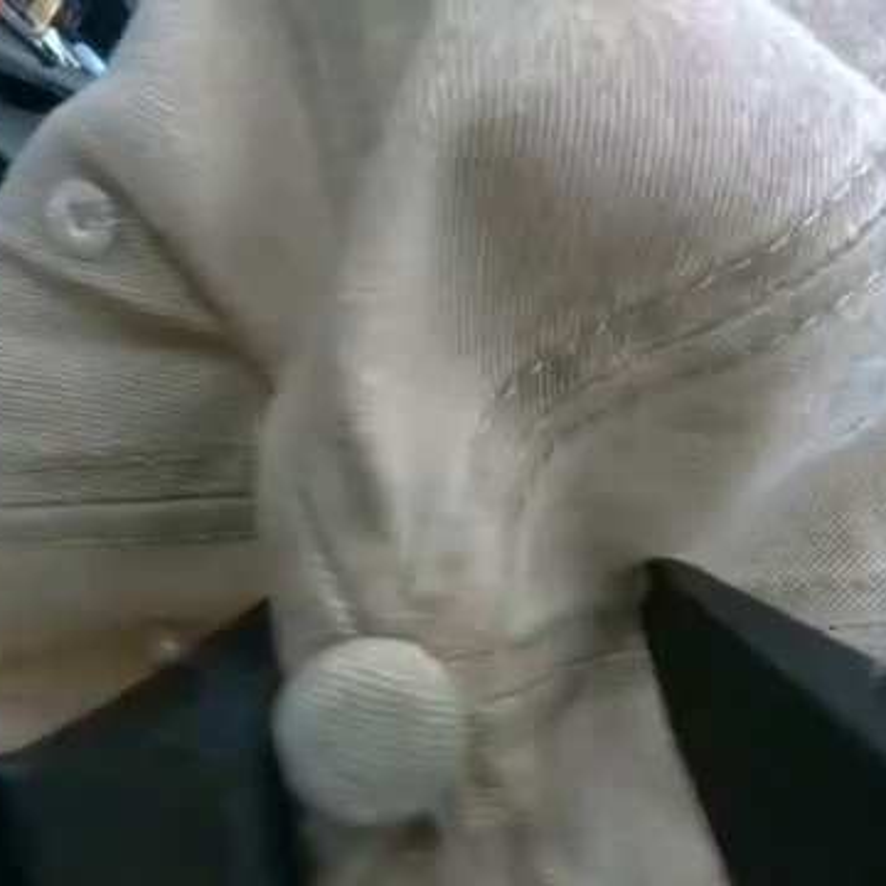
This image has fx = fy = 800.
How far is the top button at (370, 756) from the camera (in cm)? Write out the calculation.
Real span ~ 1.8 cm
Edge pixels: (370, 638), (370, 825)
Span in pixels = 825 - 638 = 187 px
Distance = focal length * real span / span in pixels = 800 * 1.8 / 187 = 7.7 cm
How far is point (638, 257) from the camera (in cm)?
8.3
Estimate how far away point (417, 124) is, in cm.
8.0
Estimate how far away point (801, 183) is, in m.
0.082
